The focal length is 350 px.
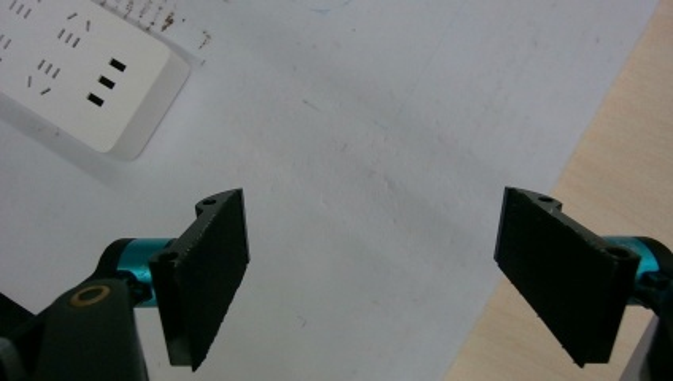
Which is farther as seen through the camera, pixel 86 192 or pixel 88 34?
pixel 86 192

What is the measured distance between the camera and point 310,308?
0.24 meters

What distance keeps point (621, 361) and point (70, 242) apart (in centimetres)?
40.4

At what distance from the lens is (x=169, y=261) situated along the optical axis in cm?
6.8

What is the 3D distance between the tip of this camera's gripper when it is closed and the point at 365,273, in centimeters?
14.1

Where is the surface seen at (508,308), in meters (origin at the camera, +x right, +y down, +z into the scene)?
(0.124, 0.085, 0.247)

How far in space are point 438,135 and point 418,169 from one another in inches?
1.12

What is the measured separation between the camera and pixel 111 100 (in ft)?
0.76

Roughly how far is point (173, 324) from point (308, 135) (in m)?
0.20

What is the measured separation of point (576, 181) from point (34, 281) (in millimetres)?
409

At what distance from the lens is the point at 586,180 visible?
0.25 m

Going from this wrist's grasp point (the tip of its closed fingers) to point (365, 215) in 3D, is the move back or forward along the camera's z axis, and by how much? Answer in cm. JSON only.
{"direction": "forward", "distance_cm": 13.4}

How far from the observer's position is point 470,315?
238 mm

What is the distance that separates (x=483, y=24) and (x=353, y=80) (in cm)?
10.4

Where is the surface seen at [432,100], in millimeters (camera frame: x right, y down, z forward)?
(70, -65, 250)

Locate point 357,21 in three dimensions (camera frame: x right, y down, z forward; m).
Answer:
(0.016, -0.126, 0.257)

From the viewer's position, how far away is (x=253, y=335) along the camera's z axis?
9.59 inches

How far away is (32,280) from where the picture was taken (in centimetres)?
25.4

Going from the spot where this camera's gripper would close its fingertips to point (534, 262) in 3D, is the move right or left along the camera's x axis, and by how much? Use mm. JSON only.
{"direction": "right", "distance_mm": 43}

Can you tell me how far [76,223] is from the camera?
256mm

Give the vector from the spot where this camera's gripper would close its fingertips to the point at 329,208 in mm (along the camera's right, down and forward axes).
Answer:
(-14, 7, 135)

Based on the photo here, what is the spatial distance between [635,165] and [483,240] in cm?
12.9

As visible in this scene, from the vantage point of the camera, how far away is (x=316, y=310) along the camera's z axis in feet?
0.80
